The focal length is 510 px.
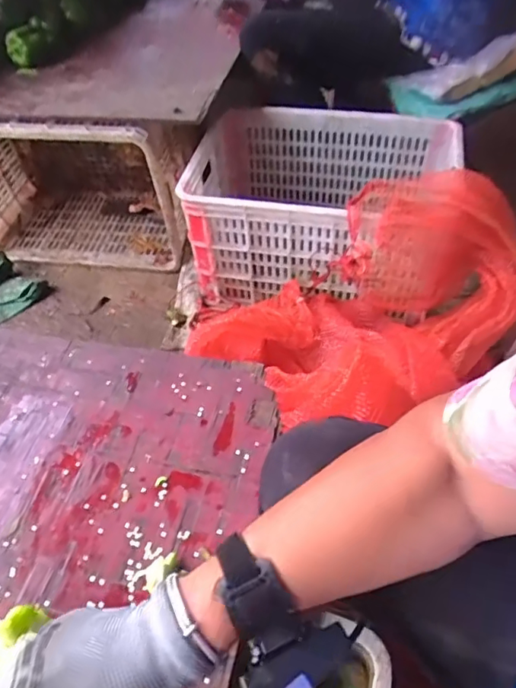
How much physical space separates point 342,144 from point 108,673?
113.0 cm

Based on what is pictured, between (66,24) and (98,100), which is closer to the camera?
(98,100)

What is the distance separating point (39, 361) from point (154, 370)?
0.473 feet

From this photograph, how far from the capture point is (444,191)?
893mm

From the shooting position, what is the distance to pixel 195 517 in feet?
1.604

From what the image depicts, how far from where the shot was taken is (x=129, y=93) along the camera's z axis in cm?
102.9

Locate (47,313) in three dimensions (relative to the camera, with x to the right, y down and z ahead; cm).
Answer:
(-46.9, -6.9, 114.7)

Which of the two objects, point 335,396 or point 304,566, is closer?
point 304,566

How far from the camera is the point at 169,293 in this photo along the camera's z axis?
45.45 inches

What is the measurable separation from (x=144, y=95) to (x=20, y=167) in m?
0.496

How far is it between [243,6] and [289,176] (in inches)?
19.45

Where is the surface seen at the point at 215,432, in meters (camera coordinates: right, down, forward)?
(-0.046, 0.094, 0.545)

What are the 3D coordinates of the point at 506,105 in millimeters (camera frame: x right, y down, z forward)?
(607, -583, 1257)

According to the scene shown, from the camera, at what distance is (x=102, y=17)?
138.2 cm

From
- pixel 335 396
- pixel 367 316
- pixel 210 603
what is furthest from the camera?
pixel 367 316

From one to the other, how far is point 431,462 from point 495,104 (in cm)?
120.9

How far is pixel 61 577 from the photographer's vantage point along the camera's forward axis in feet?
1.515

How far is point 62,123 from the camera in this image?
1.021 m

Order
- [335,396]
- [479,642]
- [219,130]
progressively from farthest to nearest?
1. [219,130]
2. [335,396]
3. [479,642]

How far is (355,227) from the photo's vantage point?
906 mm

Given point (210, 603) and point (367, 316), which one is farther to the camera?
point (367, 316)

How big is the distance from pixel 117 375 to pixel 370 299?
539 mm

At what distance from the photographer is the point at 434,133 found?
3.715 feet
